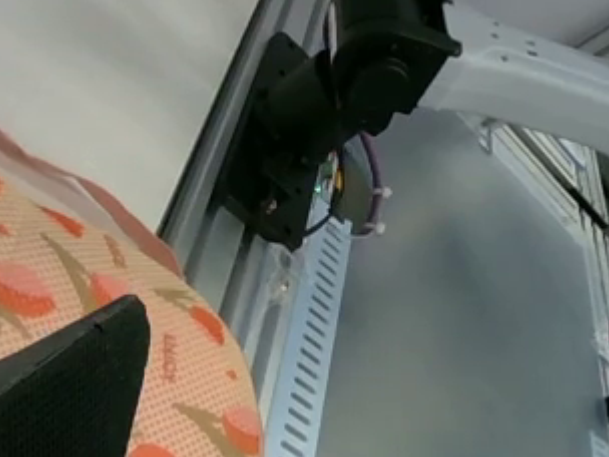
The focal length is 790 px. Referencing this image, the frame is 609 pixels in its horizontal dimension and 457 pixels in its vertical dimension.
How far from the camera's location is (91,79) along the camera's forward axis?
1.538 feet

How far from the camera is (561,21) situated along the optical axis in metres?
0.837

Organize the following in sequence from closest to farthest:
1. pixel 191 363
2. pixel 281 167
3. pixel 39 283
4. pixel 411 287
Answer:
pixel 39 283 → pixel 191 363 → pixel 281 167 → pixel 411 287

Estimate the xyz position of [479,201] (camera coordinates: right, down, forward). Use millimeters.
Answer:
(181, -28, 798)

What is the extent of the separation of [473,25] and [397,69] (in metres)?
0.075

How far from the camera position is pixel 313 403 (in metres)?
0.480

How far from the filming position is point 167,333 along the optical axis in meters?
0.360

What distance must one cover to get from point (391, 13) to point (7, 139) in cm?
23.1

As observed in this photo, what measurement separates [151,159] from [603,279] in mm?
699

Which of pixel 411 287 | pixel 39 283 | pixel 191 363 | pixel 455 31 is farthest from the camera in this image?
pixel 411 287

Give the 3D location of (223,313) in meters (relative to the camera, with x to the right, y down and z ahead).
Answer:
(-0.046, 0.049, 0.462)

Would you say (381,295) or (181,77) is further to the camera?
(381,295)

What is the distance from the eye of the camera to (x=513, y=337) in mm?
716

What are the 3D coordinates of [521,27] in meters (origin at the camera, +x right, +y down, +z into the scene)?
(0.241, -0.224, 0.849)

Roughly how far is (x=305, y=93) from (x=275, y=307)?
0.475 ft

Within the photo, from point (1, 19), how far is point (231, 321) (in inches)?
8.22

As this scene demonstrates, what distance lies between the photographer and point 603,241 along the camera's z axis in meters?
1.047

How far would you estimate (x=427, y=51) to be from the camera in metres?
0.473

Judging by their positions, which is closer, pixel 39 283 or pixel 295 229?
pixel 39 283

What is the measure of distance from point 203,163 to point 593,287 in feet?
1.980

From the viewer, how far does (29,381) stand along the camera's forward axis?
105mm

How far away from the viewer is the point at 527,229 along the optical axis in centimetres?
86.0

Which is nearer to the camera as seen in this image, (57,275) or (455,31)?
(57,275)
